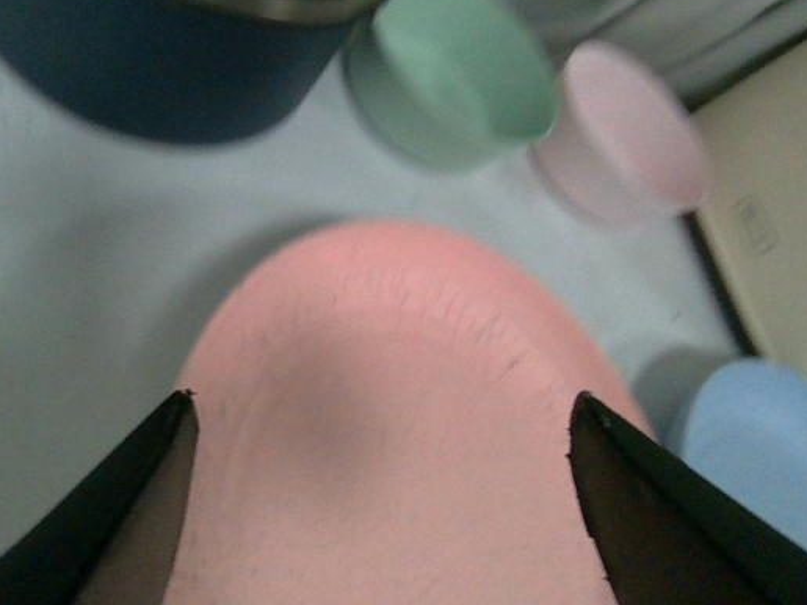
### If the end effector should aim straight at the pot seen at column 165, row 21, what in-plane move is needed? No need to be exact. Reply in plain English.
You point straight at the pot seen at column 165, row 21 after moving 5 centimeters to the left and 4 centimeters up.

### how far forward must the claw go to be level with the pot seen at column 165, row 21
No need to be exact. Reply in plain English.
The gripper's remaining advance to be level with the pot seen at column 165, row 21 is 13 centimeters.

